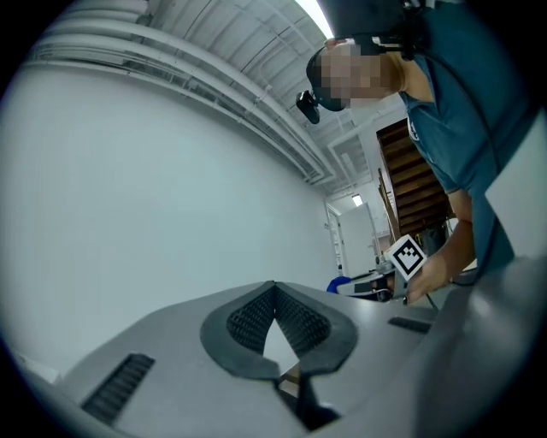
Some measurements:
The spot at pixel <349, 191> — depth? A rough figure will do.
271 centimetres.

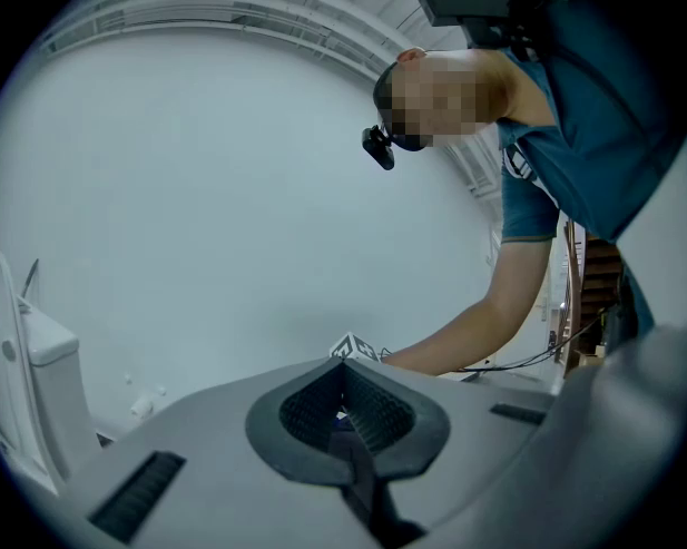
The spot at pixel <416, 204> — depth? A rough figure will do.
102 centimetres.

